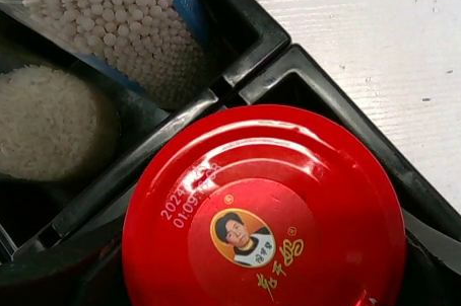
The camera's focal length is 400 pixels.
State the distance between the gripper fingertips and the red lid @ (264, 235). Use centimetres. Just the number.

6.3

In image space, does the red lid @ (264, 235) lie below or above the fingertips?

below

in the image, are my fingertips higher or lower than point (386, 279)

higher

